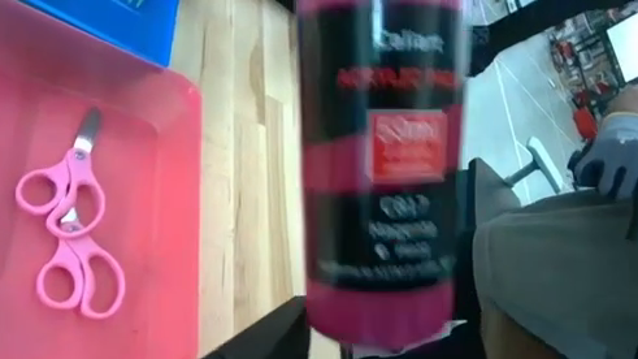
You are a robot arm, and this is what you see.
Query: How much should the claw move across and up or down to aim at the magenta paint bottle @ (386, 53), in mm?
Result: left by 6 mm, up by 60 mm
